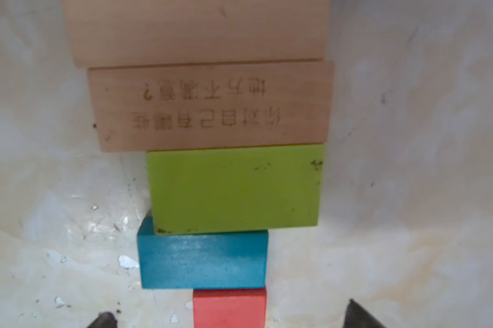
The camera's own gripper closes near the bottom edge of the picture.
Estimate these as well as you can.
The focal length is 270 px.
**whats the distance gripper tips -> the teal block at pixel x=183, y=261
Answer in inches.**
About 1 in straight-line.

